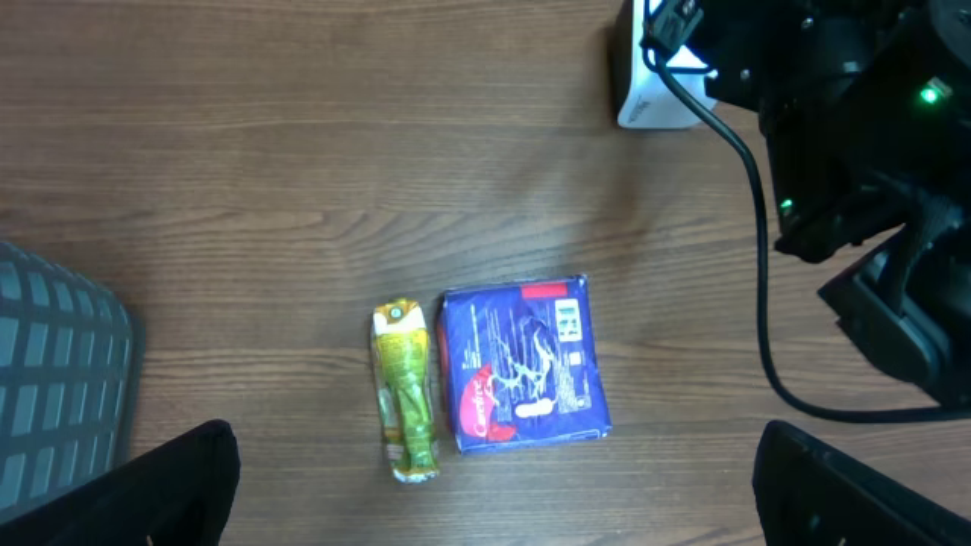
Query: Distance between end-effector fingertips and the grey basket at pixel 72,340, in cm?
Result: 34.2
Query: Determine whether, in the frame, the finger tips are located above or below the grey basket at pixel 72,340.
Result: below
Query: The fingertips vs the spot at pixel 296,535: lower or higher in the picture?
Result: higher
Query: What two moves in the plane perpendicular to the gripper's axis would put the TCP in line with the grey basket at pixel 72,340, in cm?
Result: 26.6 to the left; 10.3 down
